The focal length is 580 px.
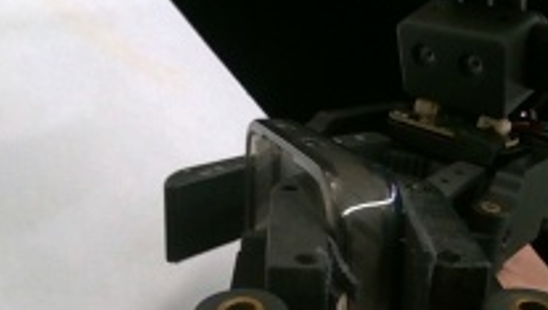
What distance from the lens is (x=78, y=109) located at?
315 millimetres

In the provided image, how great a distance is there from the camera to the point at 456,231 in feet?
0.270

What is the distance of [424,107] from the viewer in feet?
0.717

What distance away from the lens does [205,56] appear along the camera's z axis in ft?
1.567

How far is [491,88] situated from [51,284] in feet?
0.609

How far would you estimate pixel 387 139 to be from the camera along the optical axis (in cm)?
22.4

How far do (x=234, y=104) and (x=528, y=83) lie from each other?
29.2 cm

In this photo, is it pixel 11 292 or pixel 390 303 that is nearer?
pixel 390 303

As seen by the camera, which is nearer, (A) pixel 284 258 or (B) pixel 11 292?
(A) pixel 284 258

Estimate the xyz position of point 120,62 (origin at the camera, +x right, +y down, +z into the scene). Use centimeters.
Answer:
(-9.8, -5.8, 37.6)

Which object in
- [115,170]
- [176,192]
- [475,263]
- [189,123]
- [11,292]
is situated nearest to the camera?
[475,263]

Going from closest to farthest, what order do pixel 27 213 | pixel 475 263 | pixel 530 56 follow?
pixel 475 263 → pixel 530 56 → pixel 27 213

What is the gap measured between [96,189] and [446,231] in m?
0.236

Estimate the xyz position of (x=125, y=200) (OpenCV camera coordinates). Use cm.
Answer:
(-7.7, 2.4, 30.0)

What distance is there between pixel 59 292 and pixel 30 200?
4.5 cm

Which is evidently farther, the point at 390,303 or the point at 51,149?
the point at 51,149

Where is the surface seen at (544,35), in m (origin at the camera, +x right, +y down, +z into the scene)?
(0.090, -0.039, 0.194)

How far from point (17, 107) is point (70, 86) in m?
0.045

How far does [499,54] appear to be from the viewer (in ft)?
0.605

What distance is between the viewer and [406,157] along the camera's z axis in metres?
0.208

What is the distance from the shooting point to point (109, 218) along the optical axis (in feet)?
0.929

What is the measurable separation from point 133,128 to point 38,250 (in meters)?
0.117

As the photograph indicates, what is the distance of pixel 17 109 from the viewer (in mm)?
281
